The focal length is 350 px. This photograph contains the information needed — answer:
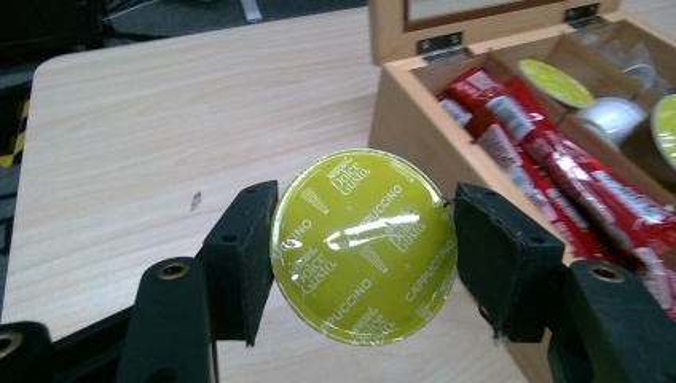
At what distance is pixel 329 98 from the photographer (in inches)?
12.40

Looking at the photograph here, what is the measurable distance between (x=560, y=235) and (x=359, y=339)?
0.386 feet

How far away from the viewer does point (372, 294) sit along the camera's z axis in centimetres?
8.5

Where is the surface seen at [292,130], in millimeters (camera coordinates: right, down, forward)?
(-38, -51, 287)

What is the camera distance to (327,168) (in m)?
0.093

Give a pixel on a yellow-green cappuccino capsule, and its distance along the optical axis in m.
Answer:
[365,244], 0.088 m

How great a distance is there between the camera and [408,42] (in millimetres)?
225

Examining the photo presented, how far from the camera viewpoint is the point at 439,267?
88 millimetres

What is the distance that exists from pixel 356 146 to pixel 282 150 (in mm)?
59

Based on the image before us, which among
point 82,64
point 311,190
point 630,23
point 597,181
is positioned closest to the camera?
point 311,190

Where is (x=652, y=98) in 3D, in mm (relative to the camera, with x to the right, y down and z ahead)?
(200, -59, 218)

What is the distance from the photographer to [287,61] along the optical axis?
34.6 centimetres

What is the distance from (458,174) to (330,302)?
0.126 metres

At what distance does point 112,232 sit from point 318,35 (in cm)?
27.8

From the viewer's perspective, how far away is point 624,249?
5.67 inches

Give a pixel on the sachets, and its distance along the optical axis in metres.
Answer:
[549,160], 0.173 metres

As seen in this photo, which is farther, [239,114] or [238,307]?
[239,114]

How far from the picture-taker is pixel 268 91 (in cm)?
31.6

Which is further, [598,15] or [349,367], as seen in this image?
[598,15]
